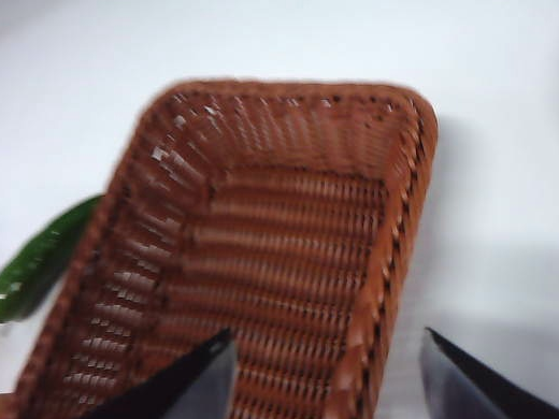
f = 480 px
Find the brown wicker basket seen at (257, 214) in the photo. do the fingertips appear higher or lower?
The fingertips are lower in the photo.
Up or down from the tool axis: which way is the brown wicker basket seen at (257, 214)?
In gripper coordinates, the vertical direction toward the brown wicker basket seen at (257, 214) is down.
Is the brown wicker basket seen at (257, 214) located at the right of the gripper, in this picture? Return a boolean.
False
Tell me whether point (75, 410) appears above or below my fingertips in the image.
Point (75, 410) appears below the fingertips in the image.
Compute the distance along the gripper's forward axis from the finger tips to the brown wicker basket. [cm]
Counting only the direction the gripper points, the brown wicker basket is ahead of the jaw tips by 21.4cm.
